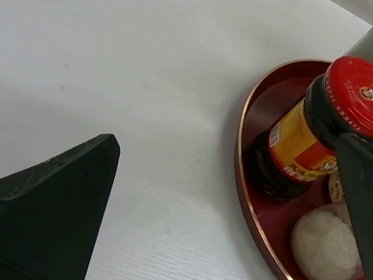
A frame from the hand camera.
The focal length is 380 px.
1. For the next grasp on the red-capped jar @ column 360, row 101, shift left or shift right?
right
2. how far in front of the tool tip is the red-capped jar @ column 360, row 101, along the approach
7.6 cm
